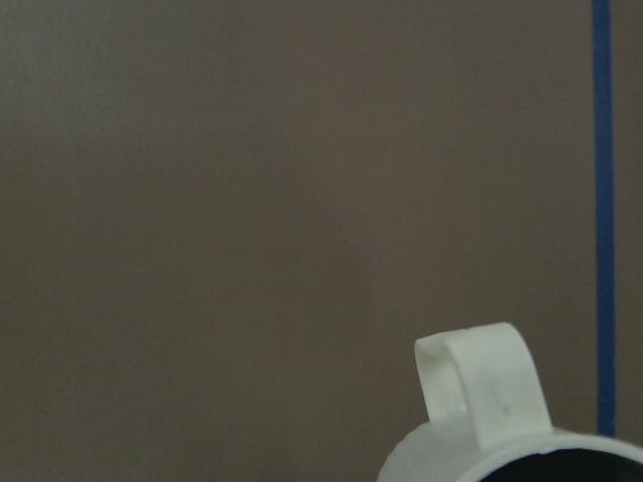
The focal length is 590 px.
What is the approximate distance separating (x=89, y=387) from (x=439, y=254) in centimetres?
23.5

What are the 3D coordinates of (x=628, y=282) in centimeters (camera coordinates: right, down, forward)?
(17.6, 2.4, 32.9)

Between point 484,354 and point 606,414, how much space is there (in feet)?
0.689

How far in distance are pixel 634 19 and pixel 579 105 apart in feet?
0.194

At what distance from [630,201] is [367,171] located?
153 millimetres

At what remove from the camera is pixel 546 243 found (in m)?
0.338

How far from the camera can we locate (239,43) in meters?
0.375

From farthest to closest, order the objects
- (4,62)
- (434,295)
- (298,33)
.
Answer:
(4,62) → (298,33) → (434,295)

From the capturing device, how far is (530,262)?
33.8 centimetres

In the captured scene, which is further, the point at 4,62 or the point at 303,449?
the point at 4,62

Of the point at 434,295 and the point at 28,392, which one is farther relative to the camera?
the point at 28,392

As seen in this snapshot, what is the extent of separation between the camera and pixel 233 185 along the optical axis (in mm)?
370

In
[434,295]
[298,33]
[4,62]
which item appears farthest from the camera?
[4,62]

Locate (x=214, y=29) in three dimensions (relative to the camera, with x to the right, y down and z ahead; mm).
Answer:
(-67, -133, 378)

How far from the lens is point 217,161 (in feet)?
1.221

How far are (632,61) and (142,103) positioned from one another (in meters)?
0.298

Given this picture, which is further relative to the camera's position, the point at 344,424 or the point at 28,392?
the point at 28,392

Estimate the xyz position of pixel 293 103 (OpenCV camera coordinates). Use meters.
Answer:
(-0.017, -0.085, 0.367)

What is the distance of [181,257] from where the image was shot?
0.372 m

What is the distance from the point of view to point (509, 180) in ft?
1.127

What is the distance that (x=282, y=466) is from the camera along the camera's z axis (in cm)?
35.3

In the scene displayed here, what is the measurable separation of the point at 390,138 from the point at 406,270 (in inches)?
3.15

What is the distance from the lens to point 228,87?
1.228 ft
